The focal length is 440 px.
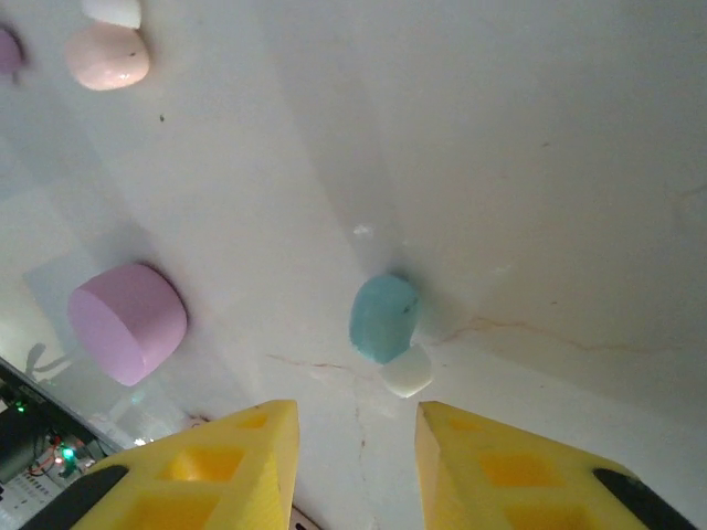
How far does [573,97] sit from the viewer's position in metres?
0.064

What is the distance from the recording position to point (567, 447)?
0.070 metres

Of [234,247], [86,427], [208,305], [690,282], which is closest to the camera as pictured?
[690,282]

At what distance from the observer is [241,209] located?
0.119 meters

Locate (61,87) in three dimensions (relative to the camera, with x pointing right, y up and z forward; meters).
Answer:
(-0.092, 0.056, 0.136)

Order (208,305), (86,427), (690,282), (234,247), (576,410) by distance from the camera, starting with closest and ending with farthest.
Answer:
(690,282)
(576,410)
(234,247)
(208,305)
(86,427)

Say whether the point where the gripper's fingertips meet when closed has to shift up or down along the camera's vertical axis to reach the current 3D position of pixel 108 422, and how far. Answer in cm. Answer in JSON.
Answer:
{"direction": "down", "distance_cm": 9.4}

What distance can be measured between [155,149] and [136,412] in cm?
22.4

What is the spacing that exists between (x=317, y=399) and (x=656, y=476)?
0.315 feet

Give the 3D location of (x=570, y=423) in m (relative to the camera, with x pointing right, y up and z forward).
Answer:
(0.049, -0.035, 0.096)

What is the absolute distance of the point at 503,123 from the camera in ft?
0.235

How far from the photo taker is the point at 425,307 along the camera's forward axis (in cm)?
10.2

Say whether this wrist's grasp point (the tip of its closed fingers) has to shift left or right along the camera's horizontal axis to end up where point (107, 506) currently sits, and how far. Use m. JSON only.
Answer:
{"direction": "left", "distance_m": 0.032}

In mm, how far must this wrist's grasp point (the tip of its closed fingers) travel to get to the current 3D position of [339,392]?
47

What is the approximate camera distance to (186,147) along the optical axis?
0.387 ft

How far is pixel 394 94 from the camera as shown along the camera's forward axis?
0.079 metres

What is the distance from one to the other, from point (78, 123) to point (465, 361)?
141 millimetres

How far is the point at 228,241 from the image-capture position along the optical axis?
0.427ft

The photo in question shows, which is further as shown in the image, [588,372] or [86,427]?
[86,427]

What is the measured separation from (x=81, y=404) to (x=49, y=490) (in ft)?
0.567

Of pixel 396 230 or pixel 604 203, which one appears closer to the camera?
pixel 604 203

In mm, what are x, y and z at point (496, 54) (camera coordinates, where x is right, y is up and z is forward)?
(23, 33, 67)

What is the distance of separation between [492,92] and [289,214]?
0.057 meters

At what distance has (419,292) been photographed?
3.95 inches

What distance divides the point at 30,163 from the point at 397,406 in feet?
0.573

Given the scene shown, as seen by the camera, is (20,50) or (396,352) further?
(20,50)

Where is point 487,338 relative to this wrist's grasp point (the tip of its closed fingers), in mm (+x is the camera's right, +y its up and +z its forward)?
(29, 17, 3)
